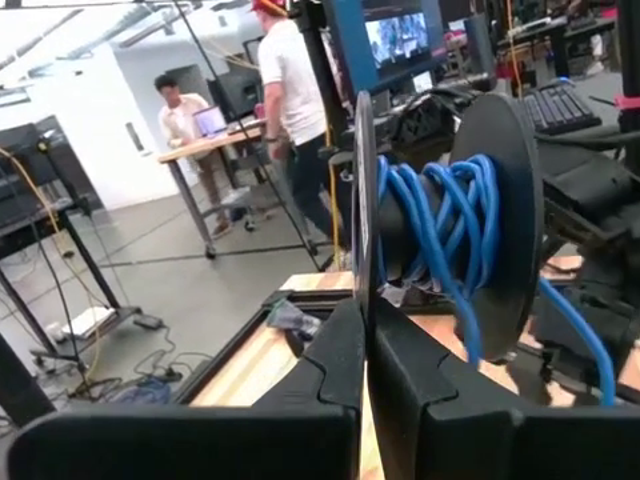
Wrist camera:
- Please report the distance between the lens and pixel (346, 342).
(1) 0.13 meters
(2) 0.08 meters
- (2) 0.08 meters
- What's the 3D distance pixel (104, 400) to pixel (346, 342)?
(1) 1.69 meters
(2) 2.59 meters
- (2) 2.59 meters
- How far back from the lens is pixel (207, 302)?
(1) 2.04 meters
(2) 1.42 meters
(3) 2.94 meters
(4) 4.23 meters
- (3) 2.94 meters
- Estimate how far from the lens pixel (66, 207) is.
(1) 1.42 meters
(2) 2.60 meters
(3) 0.78 meters
- (2) 2.60 meters
- Ranking pixel (319, 310) and pixel (68, 204) by distance from the camera, which comes out farther?
(1) pixel (319, 310)
(2) pixel (68, 204)
- (2) pixel (68, 204)
- How far is pixel (104, 400) from where the picture was taken?
(1) 1.29 meters
(2) 2.26 meters
- (2) 2.26 meters
- Work out how far pixel (283, 275) is from the camera's viewpoint.
(1) 1.58 meters
(2) 2.92 meters
- (2) 2.92 meters
